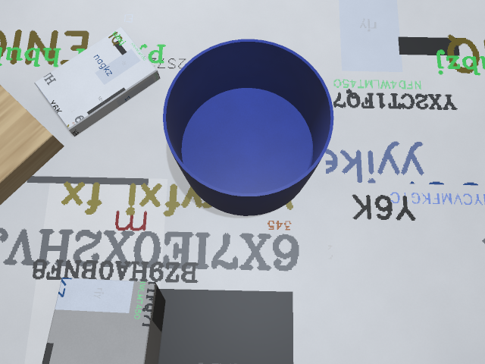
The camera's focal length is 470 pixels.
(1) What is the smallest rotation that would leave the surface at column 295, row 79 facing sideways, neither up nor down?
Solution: 2 deg.
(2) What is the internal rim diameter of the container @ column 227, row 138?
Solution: 92 mm.
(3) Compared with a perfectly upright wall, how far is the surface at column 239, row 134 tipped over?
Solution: 90 deg.
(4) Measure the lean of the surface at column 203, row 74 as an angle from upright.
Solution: 2 deg.
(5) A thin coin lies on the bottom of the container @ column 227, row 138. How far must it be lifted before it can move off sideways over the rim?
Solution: 54 mm.
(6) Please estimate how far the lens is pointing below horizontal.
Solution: 74 deg.
